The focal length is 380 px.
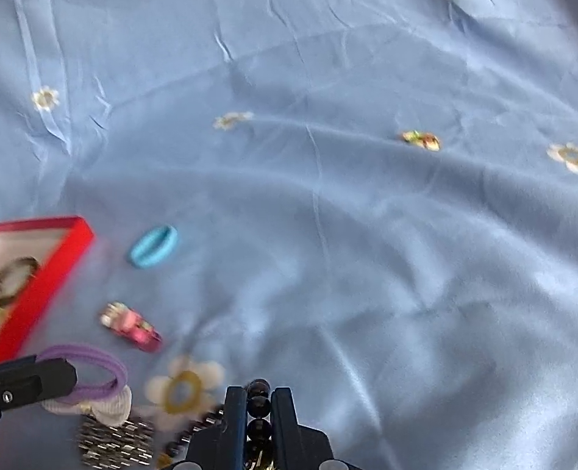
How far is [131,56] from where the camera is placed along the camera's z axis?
1.541ft

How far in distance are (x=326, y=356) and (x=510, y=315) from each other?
0.304 feet

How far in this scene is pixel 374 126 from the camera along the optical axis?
12.61 inches

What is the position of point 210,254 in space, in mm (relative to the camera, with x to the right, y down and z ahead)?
(-53, 13, 248)

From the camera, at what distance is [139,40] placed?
0.464 meters

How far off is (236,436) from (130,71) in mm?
533

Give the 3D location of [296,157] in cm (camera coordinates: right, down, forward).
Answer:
(0.6, -6.3, 30.0)

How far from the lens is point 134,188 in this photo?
34.7 cm

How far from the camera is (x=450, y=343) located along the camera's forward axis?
6.07 inches

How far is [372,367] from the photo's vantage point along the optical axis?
0.156 m

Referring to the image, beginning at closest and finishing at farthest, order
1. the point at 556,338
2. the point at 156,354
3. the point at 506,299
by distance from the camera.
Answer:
the point at 556,338 < the point at 506,299 < the point at 156,354

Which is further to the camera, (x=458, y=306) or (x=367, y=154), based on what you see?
(x=367, y=154)

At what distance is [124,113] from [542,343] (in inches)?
20.95

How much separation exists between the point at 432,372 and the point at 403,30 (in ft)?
1.317

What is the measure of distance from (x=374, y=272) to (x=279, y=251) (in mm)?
61

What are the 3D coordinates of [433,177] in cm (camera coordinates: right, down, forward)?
(9.5, -4.0, 23.3)

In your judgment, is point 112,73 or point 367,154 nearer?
point 367,154

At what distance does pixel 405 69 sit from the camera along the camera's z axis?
0.374 m

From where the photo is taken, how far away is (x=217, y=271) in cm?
23.4

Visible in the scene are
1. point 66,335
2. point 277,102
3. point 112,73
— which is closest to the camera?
point 66,335

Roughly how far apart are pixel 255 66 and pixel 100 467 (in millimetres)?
440

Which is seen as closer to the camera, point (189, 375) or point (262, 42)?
point (189, 375)

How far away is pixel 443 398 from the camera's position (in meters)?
0.132
